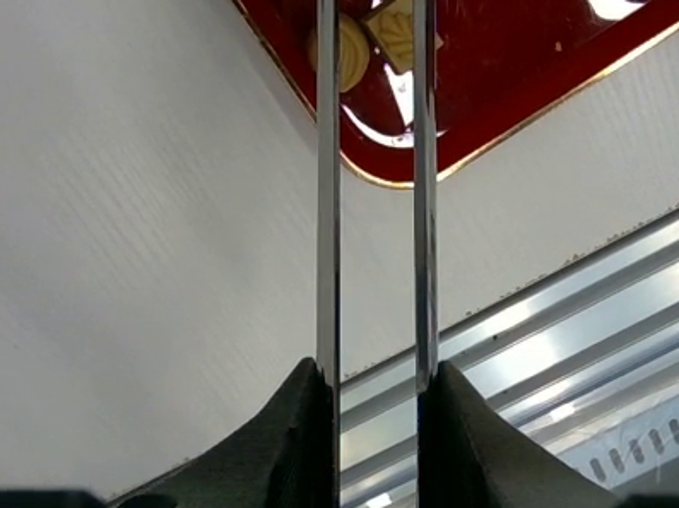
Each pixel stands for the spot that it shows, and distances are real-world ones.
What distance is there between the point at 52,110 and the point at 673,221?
247 mm

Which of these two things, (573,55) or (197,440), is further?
(197,440)

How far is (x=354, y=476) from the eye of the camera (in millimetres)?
318

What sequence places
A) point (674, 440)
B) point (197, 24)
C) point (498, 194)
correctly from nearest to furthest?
1. point (197, 24)
2. point (498, 194)
3. point (674, 440)

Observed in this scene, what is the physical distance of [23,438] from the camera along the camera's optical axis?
300 mm

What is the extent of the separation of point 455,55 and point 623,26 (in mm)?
61

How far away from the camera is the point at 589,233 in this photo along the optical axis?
10.88 inches

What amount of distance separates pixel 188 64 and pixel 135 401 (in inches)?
5.70

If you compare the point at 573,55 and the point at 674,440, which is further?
the point at 674,440

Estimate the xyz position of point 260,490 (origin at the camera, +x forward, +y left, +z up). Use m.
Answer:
(0.079, 0.009, -0.028)

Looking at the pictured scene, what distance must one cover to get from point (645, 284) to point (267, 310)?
6.50 inches

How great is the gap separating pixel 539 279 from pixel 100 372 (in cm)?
19.1

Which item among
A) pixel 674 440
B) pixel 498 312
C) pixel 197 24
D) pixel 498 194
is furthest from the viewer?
pixel 674 440

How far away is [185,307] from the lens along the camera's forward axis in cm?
28.0

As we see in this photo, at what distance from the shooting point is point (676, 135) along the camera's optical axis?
0.262 metres

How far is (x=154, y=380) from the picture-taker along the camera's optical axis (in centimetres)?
29.2

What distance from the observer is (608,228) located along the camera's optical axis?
276mm

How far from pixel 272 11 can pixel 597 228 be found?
6.09 inches

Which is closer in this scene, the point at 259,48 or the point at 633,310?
the point at 259,48

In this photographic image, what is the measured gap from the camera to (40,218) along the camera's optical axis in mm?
262

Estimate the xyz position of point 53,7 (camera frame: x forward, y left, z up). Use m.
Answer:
(0.235, 0.094, 0.081)

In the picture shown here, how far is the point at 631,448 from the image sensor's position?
32.1 centimetres

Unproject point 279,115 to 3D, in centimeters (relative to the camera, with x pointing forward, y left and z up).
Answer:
(25.2, 2.1, 5.0)
